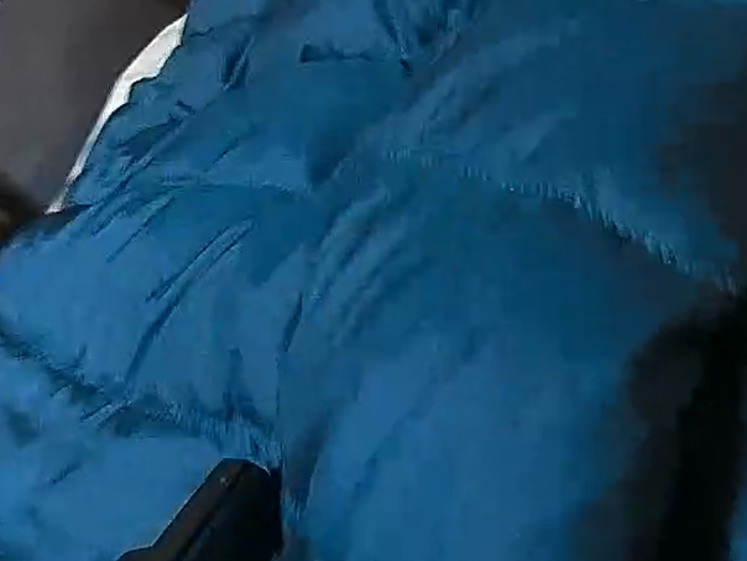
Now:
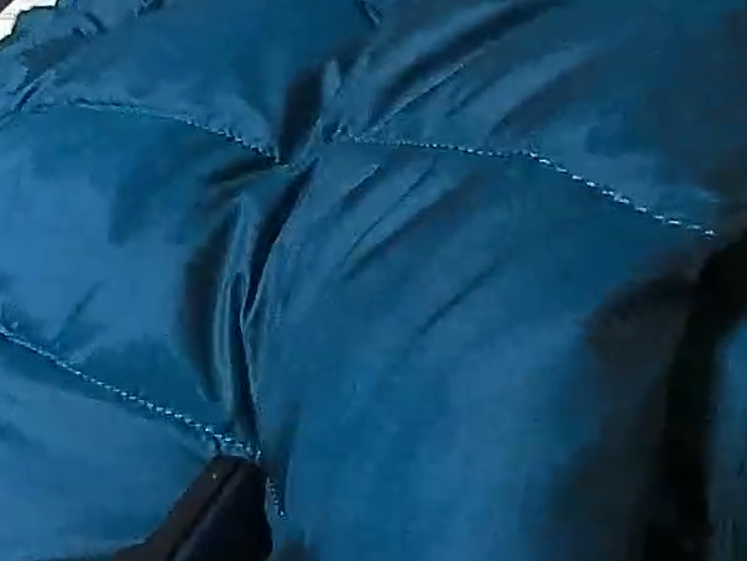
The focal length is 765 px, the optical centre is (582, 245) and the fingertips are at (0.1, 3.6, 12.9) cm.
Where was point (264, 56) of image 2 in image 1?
[323, 123]
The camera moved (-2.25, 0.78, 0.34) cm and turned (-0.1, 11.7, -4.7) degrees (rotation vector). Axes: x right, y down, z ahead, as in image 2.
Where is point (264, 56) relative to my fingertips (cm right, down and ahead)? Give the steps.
In image 1: (323, 123)
Lens distortion: too large to triangulate
Estimated depth ≈ 14.8 cm
Right of the camera ≈ -6.7 cm
Down from the camera ≈ -4.0 cm
Offset = (right, down, depth) - fingertips = (-6.7, -4.0, 14.8) - (0.1, 3.6, 12.9) = (-6.8, -7.6, 1.9) cm
Between the fingers? no
